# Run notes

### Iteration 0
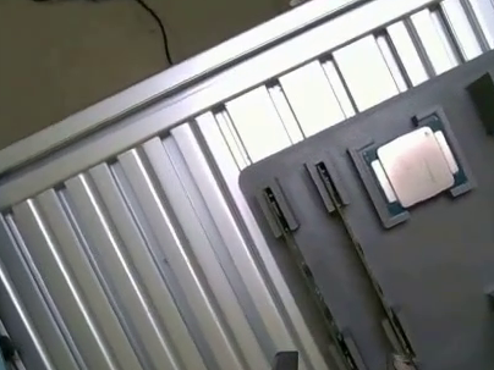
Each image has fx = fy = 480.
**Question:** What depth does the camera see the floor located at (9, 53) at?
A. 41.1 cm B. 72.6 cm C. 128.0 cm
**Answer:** C

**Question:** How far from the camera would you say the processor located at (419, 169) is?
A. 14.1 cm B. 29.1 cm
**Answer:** B

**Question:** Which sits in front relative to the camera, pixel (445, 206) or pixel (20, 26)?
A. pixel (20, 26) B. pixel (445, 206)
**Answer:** B


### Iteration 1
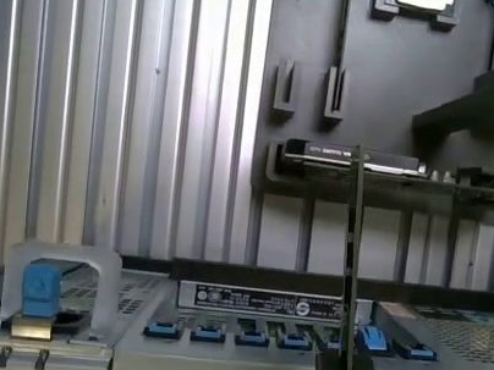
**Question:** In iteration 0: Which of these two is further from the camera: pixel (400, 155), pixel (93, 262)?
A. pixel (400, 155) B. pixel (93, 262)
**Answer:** B

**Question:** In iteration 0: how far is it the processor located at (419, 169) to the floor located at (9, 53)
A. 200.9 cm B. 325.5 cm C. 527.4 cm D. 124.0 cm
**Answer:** D

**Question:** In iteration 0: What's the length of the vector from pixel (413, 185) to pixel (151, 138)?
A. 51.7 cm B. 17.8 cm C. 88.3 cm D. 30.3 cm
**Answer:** B

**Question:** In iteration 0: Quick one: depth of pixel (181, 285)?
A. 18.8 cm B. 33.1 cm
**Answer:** B

